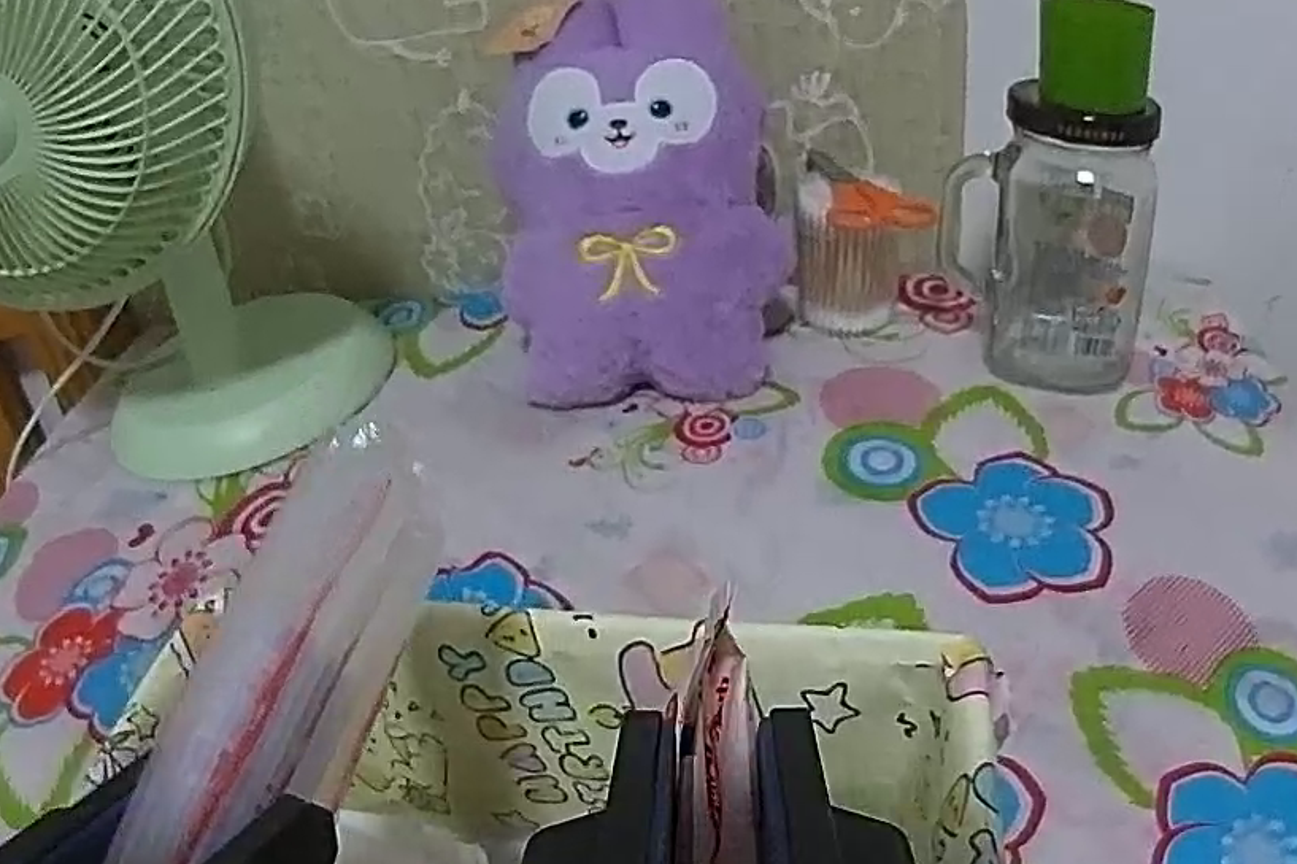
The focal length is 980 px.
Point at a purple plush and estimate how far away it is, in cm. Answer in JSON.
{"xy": [642, 262], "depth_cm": 43.0}
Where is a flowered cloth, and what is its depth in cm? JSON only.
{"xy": [1259, 771], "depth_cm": 27.2}
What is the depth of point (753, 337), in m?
0.457
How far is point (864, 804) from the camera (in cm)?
22.8
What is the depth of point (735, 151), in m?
0.442
